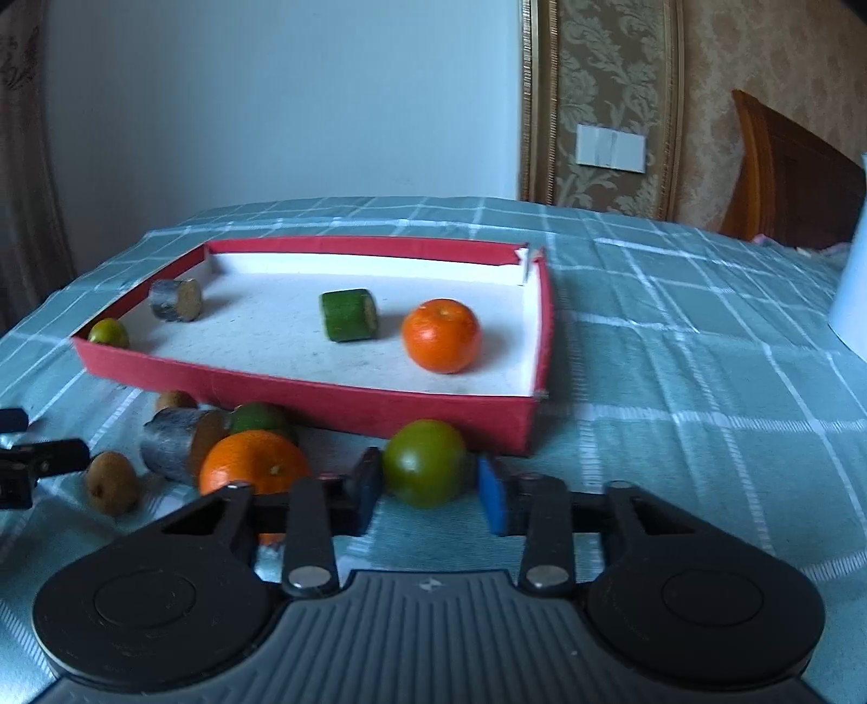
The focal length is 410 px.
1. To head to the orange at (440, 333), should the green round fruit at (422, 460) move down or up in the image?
up
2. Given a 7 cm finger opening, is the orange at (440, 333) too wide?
no
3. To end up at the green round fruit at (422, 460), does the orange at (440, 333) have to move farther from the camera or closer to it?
closer
